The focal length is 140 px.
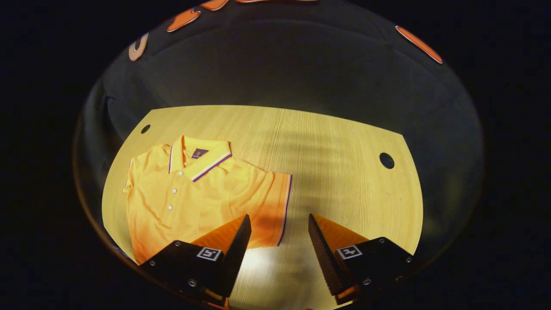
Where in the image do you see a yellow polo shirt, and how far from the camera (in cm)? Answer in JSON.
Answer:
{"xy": [193, 202], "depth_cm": 21.0}

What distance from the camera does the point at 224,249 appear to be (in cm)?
7.4

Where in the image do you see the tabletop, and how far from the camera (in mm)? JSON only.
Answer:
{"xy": [344, 172], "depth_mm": 248}

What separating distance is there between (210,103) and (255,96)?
0.536 ft

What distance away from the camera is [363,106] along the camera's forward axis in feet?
0.970

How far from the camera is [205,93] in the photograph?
34.2 cm

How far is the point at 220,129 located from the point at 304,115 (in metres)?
0.225

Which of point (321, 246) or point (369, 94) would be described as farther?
point (369, 94)

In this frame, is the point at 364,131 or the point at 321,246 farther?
the point at 364,131

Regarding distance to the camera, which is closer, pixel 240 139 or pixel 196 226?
pixel 196 226

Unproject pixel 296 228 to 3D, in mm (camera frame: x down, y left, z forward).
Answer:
(126, -32, 191)

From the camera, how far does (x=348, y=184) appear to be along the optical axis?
0.232 meters

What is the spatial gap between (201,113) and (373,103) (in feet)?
1.670

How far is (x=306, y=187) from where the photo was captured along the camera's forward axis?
23.3cm

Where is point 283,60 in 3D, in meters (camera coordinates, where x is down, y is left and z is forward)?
(-0.241, -0.016, 0.229)

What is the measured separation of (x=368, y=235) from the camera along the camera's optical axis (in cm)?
16.7

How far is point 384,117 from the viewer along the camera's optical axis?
0.300 meters

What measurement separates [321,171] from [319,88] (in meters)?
0.225

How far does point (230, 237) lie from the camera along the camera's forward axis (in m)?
0.093
